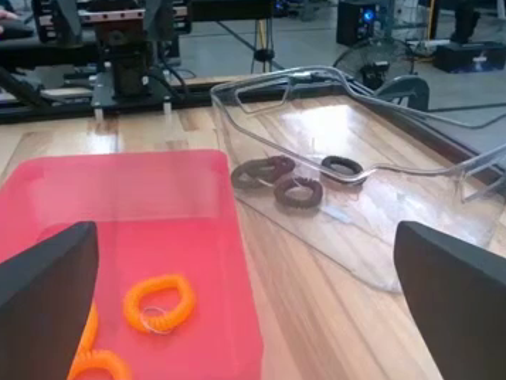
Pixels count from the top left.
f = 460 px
Along the gripper's forward direction, how far do the fingertips have left to the orange keychain near (162,323)? (in cm)
Answer:
16.2 cm
Left of the end effector or right of it, where's the orange keychain near (162,323)?
Answer:
left
